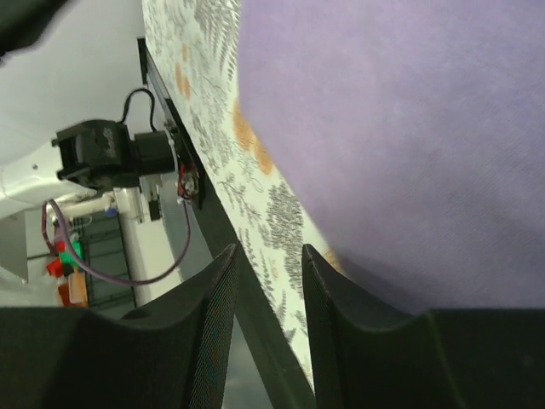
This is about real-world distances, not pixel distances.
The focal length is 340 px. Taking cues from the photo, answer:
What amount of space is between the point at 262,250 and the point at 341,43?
0.176 m

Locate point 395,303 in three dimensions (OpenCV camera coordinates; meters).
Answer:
(0.050, 0.039, 0.135)

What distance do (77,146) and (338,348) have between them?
1.435ft

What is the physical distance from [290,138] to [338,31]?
0.063 metres

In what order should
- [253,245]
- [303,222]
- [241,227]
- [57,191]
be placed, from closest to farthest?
[303,222] < [253,245] < [241,227] < [57,191]

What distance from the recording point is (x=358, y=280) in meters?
0.155

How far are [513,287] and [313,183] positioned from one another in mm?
98

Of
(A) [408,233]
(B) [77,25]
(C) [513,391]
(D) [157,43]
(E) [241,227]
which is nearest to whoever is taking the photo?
(C) [513,391]

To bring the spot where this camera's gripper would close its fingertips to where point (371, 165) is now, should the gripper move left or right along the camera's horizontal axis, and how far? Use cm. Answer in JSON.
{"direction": "right", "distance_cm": 4.0}

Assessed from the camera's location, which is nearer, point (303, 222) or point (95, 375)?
point (95, 375)

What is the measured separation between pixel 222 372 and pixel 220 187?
0.257m

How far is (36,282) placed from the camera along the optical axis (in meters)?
2.545

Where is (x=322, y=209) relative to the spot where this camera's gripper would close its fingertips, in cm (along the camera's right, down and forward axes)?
(2.6, -1.9, 2.0)

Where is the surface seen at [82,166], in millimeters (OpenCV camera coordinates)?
(-231, -51, 401)

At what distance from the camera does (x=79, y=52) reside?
2.011 ft

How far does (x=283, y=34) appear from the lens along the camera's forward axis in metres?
0.163

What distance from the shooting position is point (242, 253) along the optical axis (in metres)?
0.323

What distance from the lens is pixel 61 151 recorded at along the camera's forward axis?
40.9 centimetres

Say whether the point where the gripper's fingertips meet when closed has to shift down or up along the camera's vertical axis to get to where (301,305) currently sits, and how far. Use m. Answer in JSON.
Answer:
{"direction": "down", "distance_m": 0.046}

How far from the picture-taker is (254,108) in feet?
0.702

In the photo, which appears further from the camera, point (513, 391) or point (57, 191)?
point (57, 191)

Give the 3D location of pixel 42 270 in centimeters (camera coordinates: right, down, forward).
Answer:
(-180.2, 48.5, 258.4)

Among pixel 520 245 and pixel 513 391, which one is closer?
pixel 513 391

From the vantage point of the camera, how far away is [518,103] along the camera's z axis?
3.20 inches

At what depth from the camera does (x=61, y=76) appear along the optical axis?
0.628m

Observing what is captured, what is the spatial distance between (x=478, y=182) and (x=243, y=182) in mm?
204

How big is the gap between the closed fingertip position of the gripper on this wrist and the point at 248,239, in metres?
0.151
